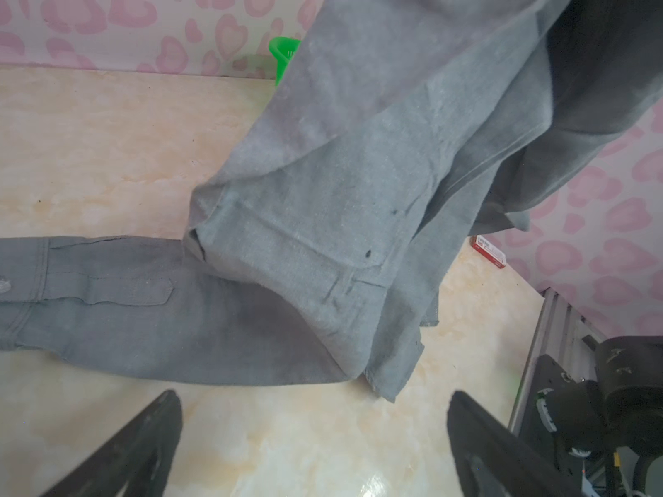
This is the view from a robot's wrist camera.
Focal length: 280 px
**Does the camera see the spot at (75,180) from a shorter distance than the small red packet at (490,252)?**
Yes

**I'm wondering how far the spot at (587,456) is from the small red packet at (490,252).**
The real-world distance between the small red packet at (490,252) and the spot at (587,456) is approximately 313 mm.

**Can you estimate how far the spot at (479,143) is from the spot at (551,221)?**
Measured point to point, the spot at (551,221) and the spot at (479,143) are 547 mm apart.

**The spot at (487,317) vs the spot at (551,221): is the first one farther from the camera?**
No

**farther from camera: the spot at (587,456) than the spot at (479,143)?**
Yes

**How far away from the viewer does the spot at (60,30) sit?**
From the viewpoint of this photo, the spot at (60,30) is 366 mm away.

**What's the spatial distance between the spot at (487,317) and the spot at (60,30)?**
The direct distance between the spot at (487,317) and the spot at (60,30) works out to 748 mm.

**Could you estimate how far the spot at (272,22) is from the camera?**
From where the picture was taken, the spot at (272,22) is about 582 mm away.

